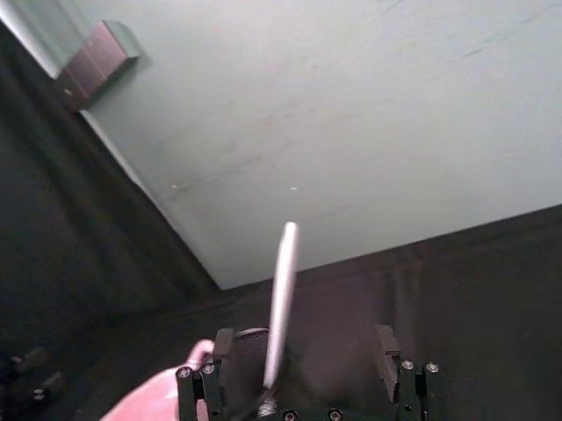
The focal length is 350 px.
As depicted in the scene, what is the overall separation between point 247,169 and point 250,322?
1.460ft

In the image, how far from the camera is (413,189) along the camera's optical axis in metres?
0.73

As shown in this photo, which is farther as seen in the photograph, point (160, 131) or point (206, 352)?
point (160, 131)

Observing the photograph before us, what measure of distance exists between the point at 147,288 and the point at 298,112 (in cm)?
66.8

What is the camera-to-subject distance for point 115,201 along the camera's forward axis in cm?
95.7

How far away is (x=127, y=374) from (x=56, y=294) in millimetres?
464

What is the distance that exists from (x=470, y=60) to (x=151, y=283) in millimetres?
947

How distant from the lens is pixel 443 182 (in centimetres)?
70.2

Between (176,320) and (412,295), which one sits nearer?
(412,295)

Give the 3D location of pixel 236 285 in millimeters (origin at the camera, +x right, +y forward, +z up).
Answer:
(-137, 1081, -234)

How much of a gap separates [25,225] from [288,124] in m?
0.69

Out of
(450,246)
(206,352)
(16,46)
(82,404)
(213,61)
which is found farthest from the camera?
(16,46)

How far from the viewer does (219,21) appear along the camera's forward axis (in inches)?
27.25

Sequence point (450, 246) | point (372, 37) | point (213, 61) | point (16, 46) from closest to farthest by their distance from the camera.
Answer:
point (450, 246), point (372, 37), point (213, 61), point (16, 46)

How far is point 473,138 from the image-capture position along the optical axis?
64.0 cm

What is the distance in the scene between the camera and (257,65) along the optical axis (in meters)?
0.71

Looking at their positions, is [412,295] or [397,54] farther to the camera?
[397,54]

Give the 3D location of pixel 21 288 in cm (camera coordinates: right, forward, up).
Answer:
(-62.6, 82.8, -18.7)

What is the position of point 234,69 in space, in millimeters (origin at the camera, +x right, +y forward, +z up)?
(-99, 732, 300)

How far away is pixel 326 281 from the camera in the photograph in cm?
46.6

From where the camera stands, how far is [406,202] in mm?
750

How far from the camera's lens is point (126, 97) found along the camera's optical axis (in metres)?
0.86

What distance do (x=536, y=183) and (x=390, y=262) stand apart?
0.42m
